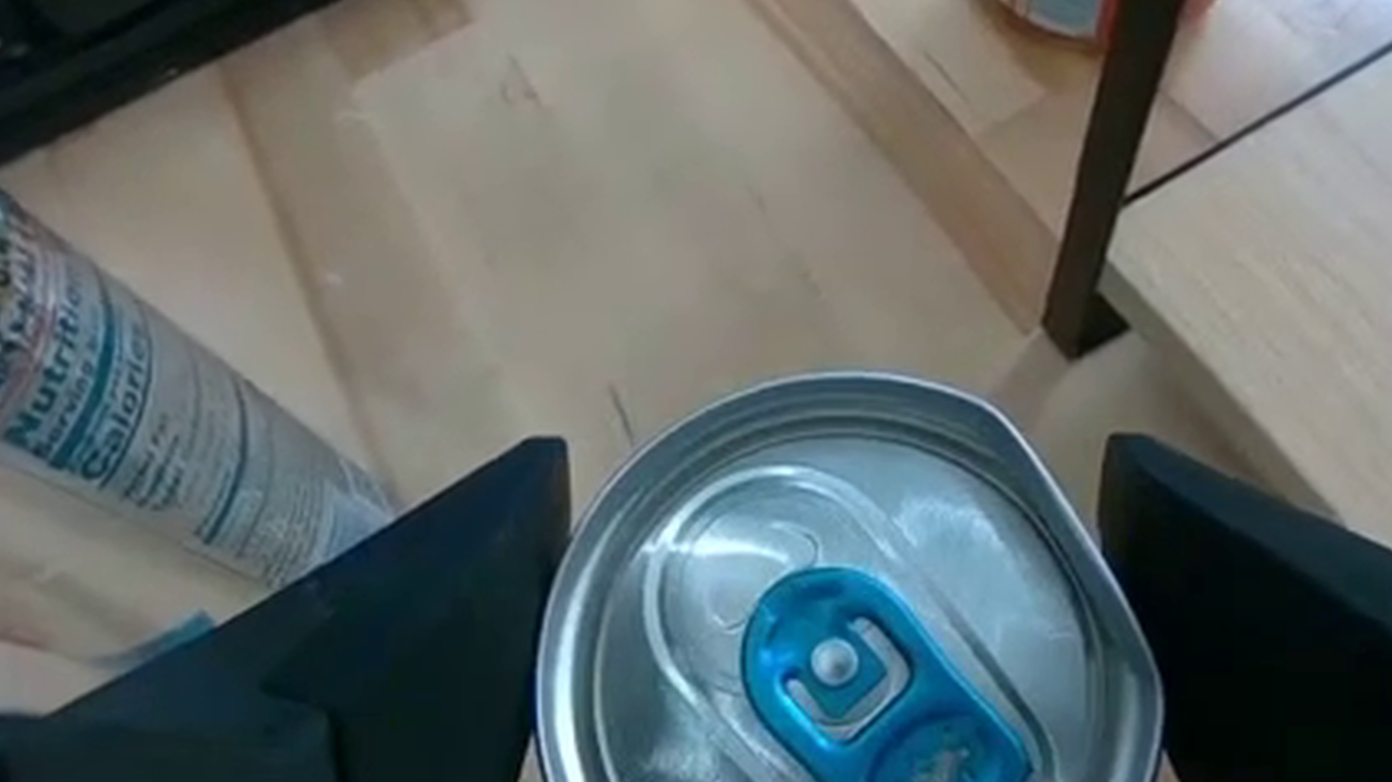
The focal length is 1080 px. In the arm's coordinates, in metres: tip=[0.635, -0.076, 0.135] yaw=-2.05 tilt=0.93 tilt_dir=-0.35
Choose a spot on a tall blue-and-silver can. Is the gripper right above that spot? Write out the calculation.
Tall blue-and-silver can: pixel (839, 681)
Going straight down, the gripper lands at: (855, 492)
Gap right in the image: about -0.002 m
Gap up in the image: about -0.019 m
Image right, in the arm's axes = (cos(yaw), sin(yaw)) = (cos(-2.05), sin(-2.05)) = (-0.461, -0.887)
Image up, in the arm's axes = (-sin(yaw), cos(yaw)) = (0.887, -0.461)
Move = gap right * image right + gap up * image up = -0.002 * (-0.461, -0.887) + (-0.019) * (0.887, -0.461) = (-0.016, 0.011) m
Goal = tip + move = (0.635, -0.076) + (-0.016, 0.011) = (0.619, -0.065) m
Length of the move = sqrt((-0.016)^2 + 0.011^2) = 0.019 m
Lined up (within 0.02 m)? 0.019 < 0.02, so yes
